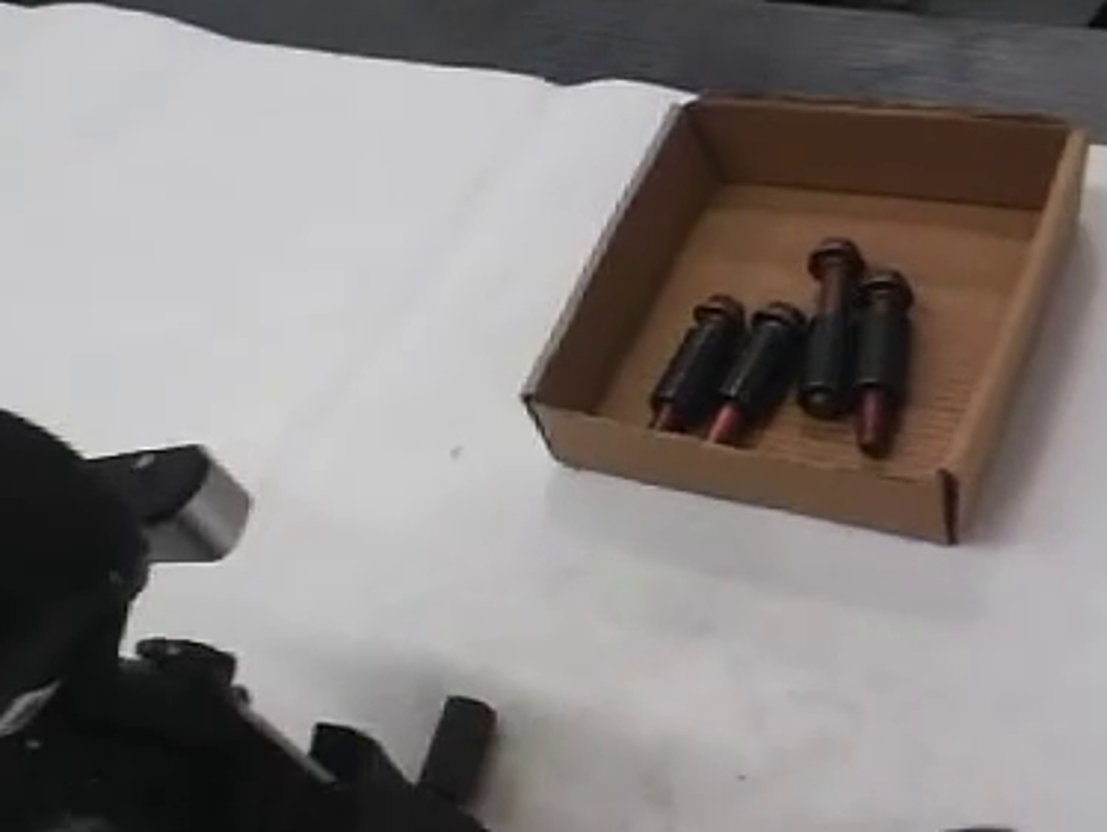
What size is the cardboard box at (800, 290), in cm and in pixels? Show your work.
Real size ≈ 15.9 cm
Edge pixels: (599, 250), (1031, 337)
Size in pixels = √((1031 − 599)² + (337 − 250)²) = 441 px
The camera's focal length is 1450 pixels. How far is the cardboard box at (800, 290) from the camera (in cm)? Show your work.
Depth = focal length × real size ÷ size in pixels = 1450 × 15.9 ÷ 441 = 52.3 cm
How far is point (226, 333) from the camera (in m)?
0.635
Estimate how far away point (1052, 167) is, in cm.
52.2
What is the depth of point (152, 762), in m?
0.356
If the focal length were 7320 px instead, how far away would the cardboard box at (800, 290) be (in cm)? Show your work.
Depth = focal length × real size ÷ size in pixels = 7320 × 15.9 ÷ 441 = 263.9 cm
